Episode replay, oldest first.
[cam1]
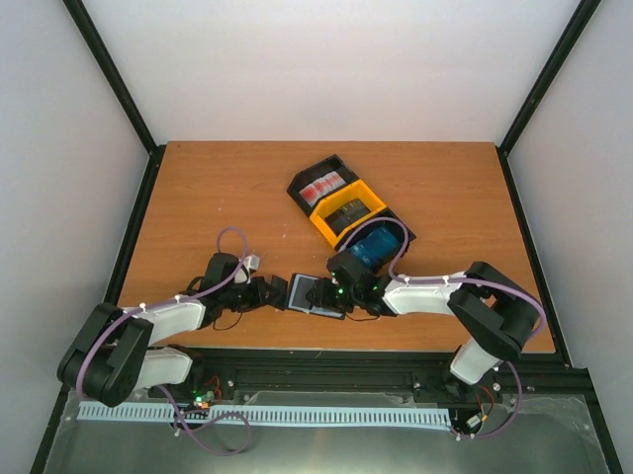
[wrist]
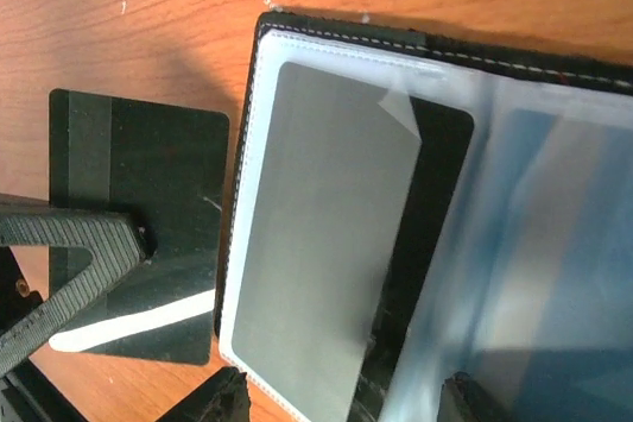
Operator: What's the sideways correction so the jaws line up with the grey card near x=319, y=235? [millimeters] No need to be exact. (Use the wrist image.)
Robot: left 7 mm
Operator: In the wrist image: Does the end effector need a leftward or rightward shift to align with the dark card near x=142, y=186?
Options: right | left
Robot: left
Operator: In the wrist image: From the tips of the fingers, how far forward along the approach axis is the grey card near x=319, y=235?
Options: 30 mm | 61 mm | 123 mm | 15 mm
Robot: 30 mm
